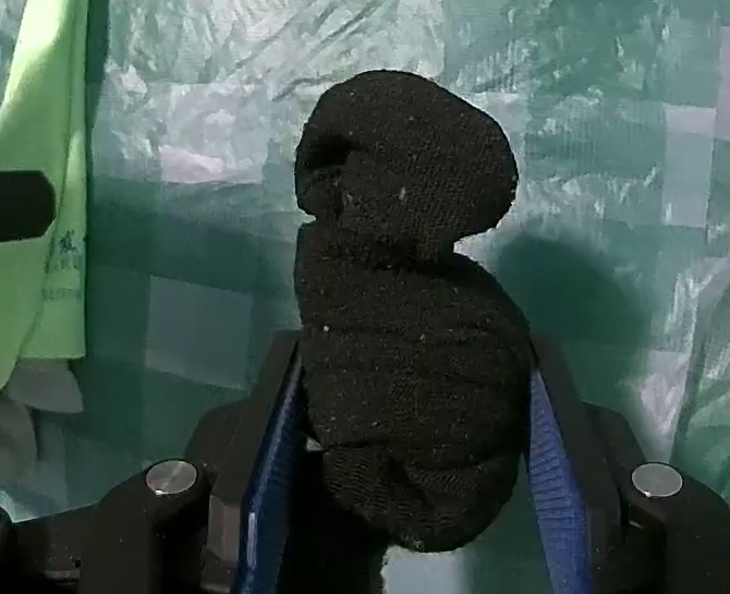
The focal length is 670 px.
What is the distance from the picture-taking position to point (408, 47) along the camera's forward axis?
6.58 inches

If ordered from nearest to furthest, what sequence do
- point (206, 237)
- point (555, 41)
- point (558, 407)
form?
1. point (558, 407)
2. point (555, 41)
3. point (206, 237)

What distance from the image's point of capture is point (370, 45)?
0.171m

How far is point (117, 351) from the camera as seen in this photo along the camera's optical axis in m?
0.203

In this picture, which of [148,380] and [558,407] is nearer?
[558,407]

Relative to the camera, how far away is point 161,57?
0.633ft

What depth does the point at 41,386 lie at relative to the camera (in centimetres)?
20.2

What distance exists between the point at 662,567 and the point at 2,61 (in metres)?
0.257

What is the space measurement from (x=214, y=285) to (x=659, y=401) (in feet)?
0.405

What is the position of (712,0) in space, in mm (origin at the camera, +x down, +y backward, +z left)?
(-72, -140, -87)

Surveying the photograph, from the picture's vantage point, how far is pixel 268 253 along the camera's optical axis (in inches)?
7.22

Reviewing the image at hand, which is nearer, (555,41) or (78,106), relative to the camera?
(555,41)

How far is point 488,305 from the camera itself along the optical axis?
103mm

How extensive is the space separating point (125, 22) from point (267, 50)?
5.7 cm

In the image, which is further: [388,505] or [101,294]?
[101,294]

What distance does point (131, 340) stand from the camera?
0.658 feet

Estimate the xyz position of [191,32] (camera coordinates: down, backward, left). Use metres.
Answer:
(-0.079, -0.189, 0.054)

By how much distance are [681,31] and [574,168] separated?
0.045m

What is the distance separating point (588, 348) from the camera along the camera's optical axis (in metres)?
0.155

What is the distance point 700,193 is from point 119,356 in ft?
0.567

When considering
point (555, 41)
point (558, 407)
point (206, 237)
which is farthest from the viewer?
point (206, 237)

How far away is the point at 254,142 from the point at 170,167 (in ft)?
0.097

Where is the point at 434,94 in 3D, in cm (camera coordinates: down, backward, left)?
(-3.2, -10.4, -1.1)
